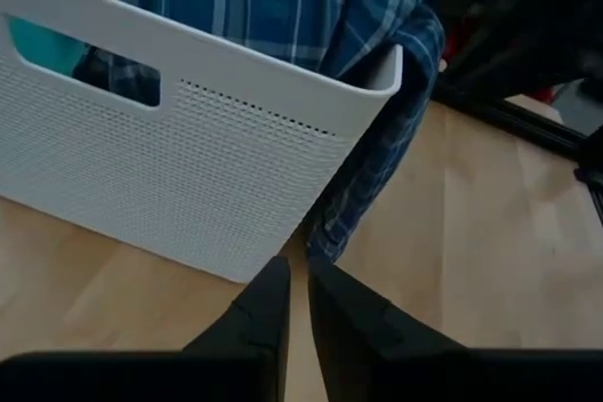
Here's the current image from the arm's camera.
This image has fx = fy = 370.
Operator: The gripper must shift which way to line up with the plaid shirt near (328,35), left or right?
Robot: For the plaid shirt, it's right.
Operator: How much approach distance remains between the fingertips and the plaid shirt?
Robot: Still 14.3cm.
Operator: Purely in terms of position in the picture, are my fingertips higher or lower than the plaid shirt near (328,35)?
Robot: In the picture, the fingertips appear lower than the plaid shirt near (328,35).
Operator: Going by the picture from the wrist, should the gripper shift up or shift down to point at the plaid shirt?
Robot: In the picture, up.
